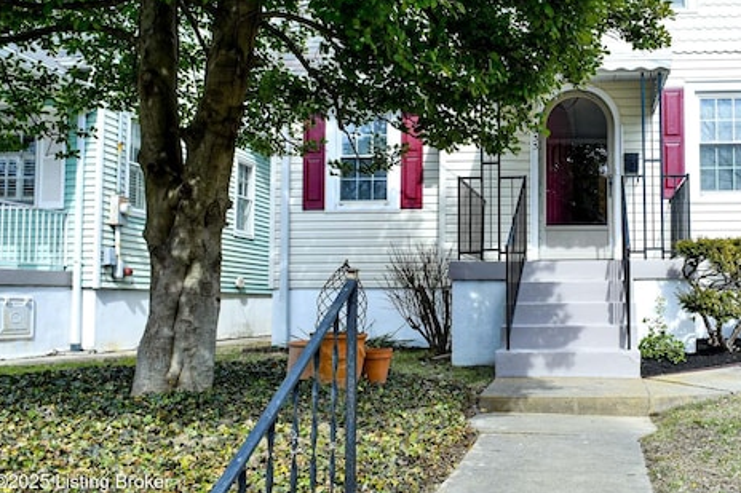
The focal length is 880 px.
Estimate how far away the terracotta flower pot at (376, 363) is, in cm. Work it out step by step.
Endpoints: (379, 347), (379, 384)
Real span ≈ 32.4 cm
Apparent span = 384 - 347 = 37 px
Depth = focal length · real span / apparent span = 880 · 32.4 / 37 = 770.6 cm
